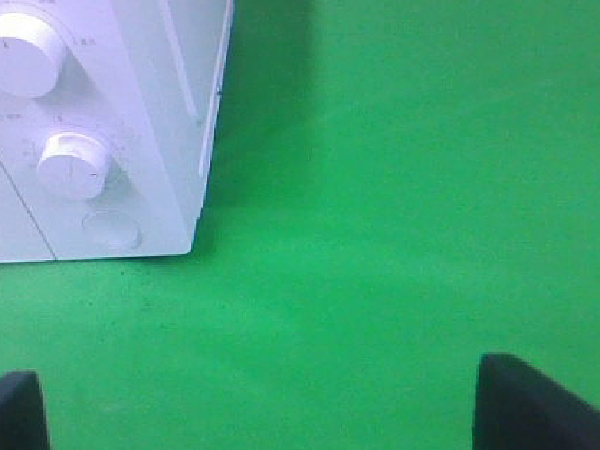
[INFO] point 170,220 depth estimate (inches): 16.7
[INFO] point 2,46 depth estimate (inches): 12.3
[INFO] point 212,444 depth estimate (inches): 14.9
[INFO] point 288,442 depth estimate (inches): 14.9
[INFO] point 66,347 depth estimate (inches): 16.5
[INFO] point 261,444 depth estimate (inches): 14.9
